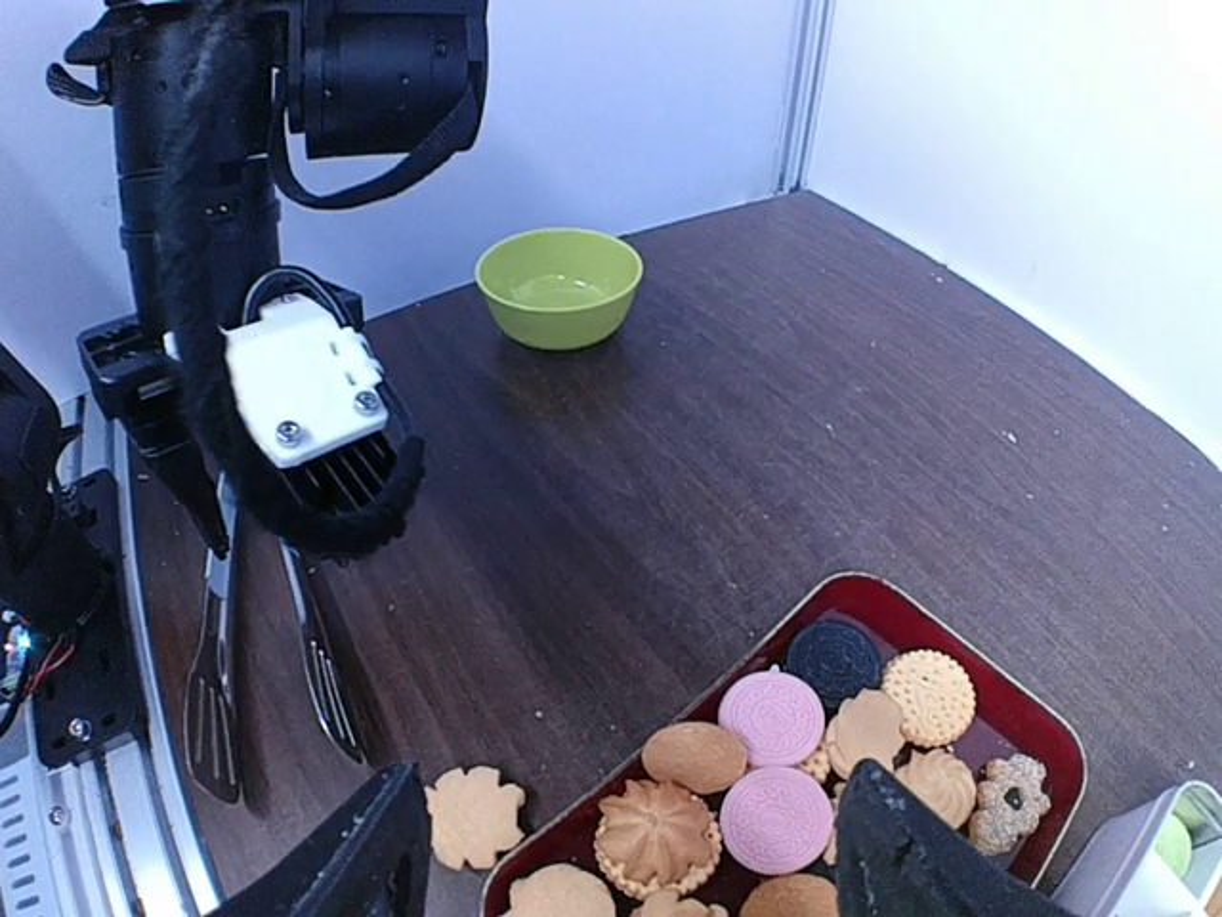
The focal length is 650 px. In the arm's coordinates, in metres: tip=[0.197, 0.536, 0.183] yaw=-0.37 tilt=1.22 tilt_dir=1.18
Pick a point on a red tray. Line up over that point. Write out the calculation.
Red tray: at (1016, 721)
Going straight down, the gripper lands at: (619, 905)
Gap right in the picture ≈ 0.188 m
Gap up in the picture ≈ 0.062 m
Picture right, in the arm's axes = (cos(yaw), sin(yaw)) = (cos(-0.37), sin(-0.37)) = (0.932, -0.362)
Picture up, in the arm's axes = (-sin(yaw), cos(yaw)) = (0.362, 0.932)
Move = gap right × picture right + gap up × picture up = 0.188 × (0.932, -0.362) + 0.062 × (0.362, 0.932) = (0.198, -0.010) m
Goal = tip + move = (0.197, 0.536) + (0.198, -0.010) = (0.395, 0.526) m
Length of the move = √(0.198² + (-0.010)²) = 0.198 m
Lined up before the move (within 0.02 m)? 0.198 ≥ 0.02, so no
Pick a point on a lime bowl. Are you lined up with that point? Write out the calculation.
Lime bowl: at (558, 287)
Going straight down, the gripper lands at: (619, 905)
Gap right in the picture ≈ -0.044 m
Gap up in the picture ≈ 0.397 m
Picture right, in the arm's axes = (cos(yaw), sin(yaw)) = (cos(-0.37), sin(-0.37)) = (0.932, -0.362)
Picture up, in the arm's axes = (-sin(yaw), cos(yaw)) = (0.362, 0.932)
Move = gap right × picture right + gap up × picture up = -0.044 × (0.932, -0.362) + 0.397 × (0.362, 0.932) = (0.103, 0.386) m
Goal = tip + move = (0.197, 0.536) + (0.103, 0.386) = (0.300, 0.922) m
Length of the move = √(0.103² + 0.386²) = 0.400 m
Lined up (within 0.02 m)? 0.400 ≥ 0.02, so no
